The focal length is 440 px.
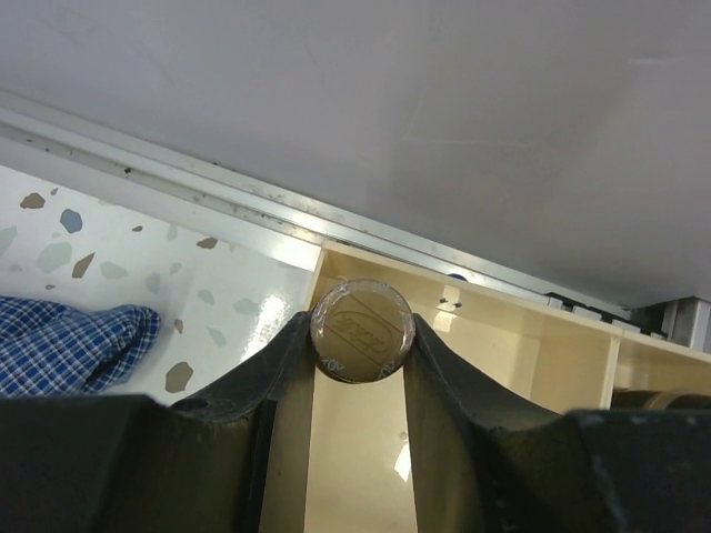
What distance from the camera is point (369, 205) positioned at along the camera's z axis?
0.30 m

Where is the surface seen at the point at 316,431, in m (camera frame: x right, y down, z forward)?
(-0.028, 0.093, 0.256)

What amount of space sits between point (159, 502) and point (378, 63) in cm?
16.1

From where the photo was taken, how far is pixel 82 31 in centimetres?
20.8

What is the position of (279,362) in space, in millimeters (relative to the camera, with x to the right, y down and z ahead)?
(-20, 21, 101)

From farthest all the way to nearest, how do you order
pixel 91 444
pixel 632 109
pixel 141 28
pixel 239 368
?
pixel 141 28 → pixel 632 109 → pixel 239 368 → pixel 91 444

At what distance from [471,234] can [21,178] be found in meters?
0.29

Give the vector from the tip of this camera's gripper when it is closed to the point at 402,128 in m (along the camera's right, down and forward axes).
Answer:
(0.019, -0.085, 0.051)

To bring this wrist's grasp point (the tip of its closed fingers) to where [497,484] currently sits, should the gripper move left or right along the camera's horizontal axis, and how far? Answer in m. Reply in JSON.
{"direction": "right", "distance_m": 0.019}

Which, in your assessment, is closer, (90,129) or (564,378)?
(564,378)

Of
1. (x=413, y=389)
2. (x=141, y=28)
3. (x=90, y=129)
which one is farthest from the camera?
(x=90, y=129)

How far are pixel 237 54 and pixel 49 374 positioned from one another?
0.17 metres

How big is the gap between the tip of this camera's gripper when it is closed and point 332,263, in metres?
0.08

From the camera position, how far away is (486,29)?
134 millimetres

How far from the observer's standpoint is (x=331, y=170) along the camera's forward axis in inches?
10.54

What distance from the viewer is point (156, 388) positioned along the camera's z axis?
0.840ft

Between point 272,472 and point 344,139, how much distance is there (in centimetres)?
18.4

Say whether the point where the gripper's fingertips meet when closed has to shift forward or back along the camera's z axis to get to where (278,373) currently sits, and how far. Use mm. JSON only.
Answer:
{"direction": "back", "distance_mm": 55}

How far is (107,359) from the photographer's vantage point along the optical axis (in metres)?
0.23

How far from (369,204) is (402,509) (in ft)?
0.63

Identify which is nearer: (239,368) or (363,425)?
(239,368)

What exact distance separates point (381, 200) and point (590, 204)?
0.410 ft

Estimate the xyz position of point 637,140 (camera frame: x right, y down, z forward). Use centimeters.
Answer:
(10.0, -4.9, 15.9)

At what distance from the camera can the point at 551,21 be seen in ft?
0.41

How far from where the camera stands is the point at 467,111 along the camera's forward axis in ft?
0.57

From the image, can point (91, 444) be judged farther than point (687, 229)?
No

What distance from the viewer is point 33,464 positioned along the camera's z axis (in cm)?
3.1
